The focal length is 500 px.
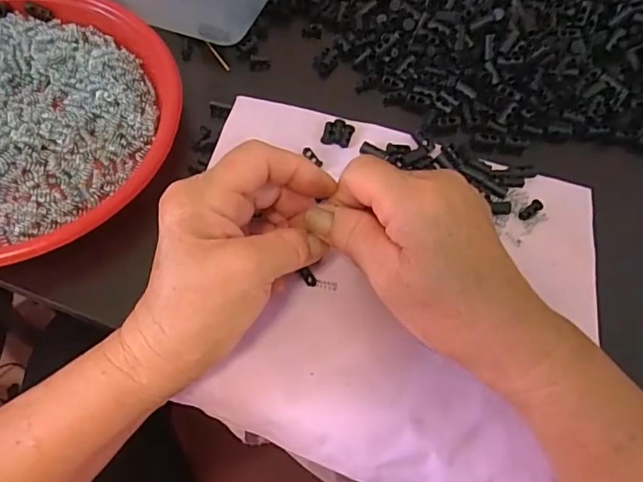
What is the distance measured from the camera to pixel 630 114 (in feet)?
1.276

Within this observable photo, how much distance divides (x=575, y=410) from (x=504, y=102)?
0.242 meters

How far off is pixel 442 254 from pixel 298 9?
0.963ft

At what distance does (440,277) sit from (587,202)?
195mm

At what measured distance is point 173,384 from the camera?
232 millimetres

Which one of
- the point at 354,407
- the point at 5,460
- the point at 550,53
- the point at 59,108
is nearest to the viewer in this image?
the point at 5,460

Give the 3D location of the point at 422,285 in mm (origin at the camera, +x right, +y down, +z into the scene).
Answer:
(44, 20, 220)

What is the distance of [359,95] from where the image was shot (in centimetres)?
39.8

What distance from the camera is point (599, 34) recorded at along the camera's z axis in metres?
0.404

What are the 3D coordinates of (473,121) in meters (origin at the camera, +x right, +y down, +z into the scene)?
(0.113, -0.090, 0.383)

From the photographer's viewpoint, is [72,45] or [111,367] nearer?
[111,367]

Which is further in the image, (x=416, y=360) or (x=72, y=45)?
(x=72, y=45)

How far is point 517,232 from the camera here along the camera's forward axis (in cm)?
34.3

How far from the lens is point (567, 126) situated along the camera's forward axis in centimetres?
38.7

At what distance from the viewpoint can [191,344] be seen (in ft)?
0.733

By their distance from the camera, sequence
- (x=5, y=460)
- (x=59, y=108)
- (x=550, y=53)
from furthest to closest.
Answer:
(x=550, y=53)
(x=59, y=108)
(x=5, y=460)

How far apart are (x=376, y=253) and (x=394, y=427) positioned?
10.3cm

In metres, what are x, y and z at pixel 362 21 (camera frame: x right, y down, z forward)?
(0.032, -0.179, 0.407)

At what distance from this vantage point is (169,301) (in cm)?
22.3

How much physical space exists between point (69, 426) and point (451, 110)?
0.325m

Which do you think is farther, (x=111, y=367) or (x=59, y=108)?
(x=59, y=108)

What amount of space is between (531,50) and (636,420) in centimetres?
26.8

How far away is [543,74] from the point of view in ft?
1.237
